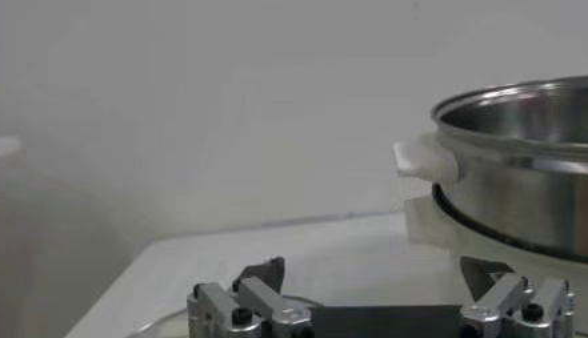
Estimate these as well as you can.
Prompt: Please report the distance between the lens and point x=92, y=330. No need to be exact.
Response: approx. 54 centimetres

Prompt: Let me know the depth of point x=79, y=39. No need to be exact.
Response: approx. 68 centimetres

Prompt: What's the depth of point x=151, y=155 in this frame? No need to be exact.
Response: approx. 73 centimetres

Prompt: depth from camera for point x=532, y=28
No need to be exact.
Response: approx. 62 centimetres

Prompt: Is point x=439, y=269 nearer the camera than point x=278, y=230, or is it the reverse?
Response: point x=439, y=269

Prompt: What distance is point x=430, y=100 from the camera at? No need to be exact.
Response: approx. 66 centimetres

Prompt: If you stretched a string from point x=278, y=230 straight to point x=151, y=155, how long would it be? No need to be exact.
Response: approx. 23 centimetres

